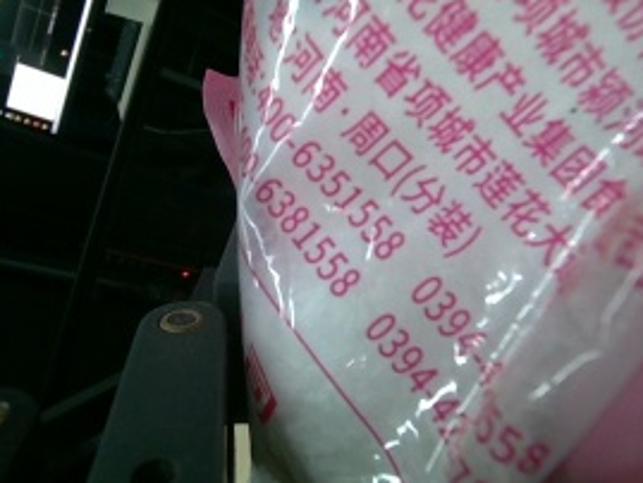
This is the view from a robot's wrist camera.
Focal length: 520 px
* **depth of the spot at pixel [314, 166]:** 7.5 cm.
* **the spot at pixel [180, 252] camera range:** 197.3 cm.
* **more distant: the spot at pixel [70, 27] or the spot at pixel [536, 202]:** The spot at pixel [70, 27].
